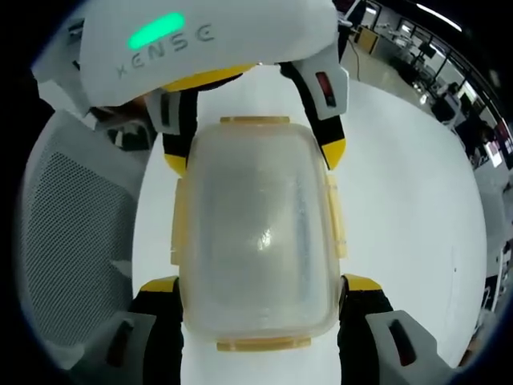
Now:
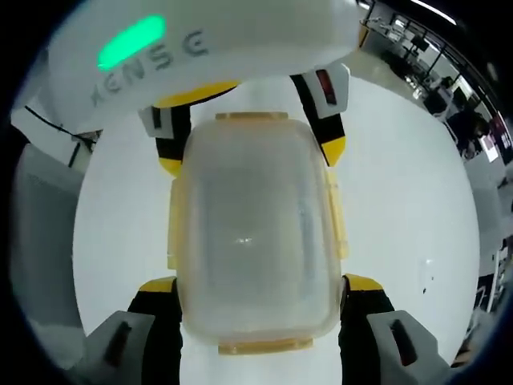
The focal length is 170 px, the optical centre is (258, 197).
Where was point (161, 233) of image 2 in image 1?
hidden
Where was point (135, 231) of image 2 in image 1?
hidden
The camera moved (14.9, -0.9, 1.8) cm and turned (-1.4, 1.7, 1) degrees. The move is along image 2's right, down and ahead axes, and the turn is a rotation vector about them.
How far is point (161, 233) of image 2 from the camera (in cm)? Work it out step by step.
Match in image 1: hidden, so can't triangulate
Depth by eye ~ 16.6 cm
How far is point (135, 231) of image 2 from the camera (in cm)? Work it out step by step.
Match in image 1: hidden, so can't triangulate
Depth by eye ~ 16.3 cm
